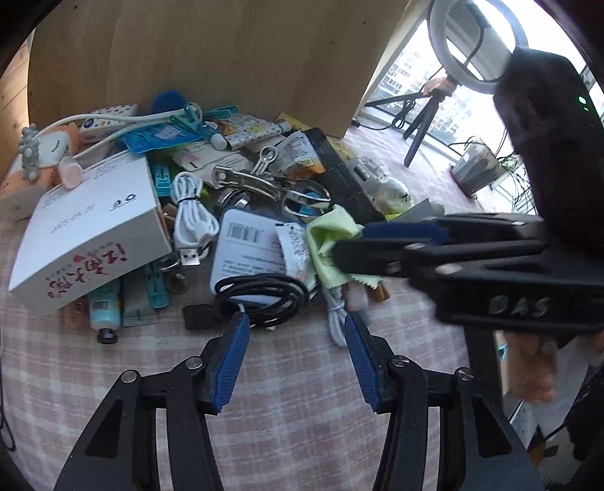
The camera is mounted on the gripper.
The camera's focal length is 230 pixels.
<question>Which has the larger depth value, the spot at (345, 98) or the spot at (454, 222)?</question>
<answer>spot at (345, 98)</answer>
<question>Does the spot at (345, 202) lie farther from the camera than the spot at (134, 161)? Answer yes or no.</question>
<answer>Yes</answer>
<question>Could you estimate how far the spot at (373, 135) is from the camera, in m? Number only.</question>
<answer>0.414</answer>
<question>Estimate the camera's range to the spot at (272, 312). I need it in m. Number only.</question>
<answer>0.150</answer>
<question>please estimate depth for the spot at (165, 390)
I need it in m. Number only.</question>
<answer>0.063</answer>
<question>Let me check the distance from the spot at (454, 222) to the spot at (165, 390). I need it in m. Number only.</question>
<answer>0.169</answer>
